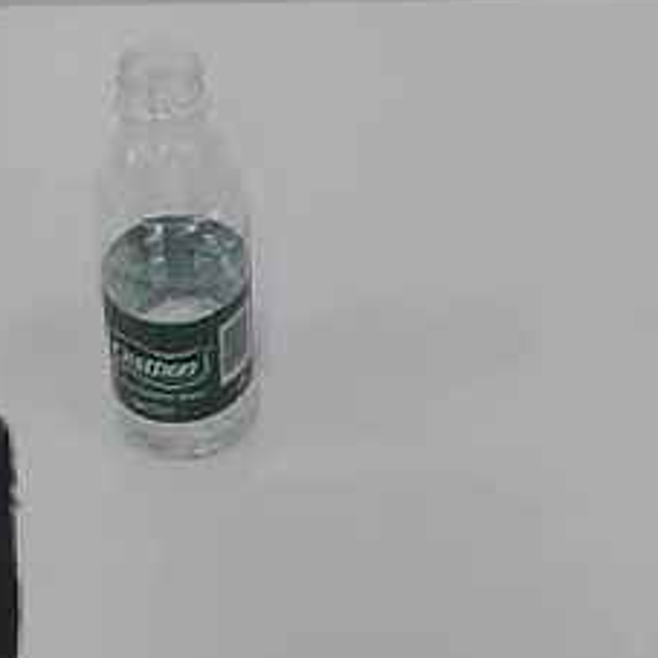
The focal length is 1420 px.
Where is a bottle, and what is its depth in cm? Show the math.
Location: (178, 213)
Opposite edges: (168, 43), (183, 455)
Apparent size = sqrt((183 - 168)^2 + (455 - 43)^2) = 412 px
Physical size ≈ 15.9 cm
Distance = focal length * physical size / apparent size = 1420 * 15.9 / 412 = 54.8 cm
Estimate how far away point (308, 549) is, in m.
0.511
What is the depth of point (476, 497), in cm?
53.2
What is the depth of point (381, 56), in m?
0.787
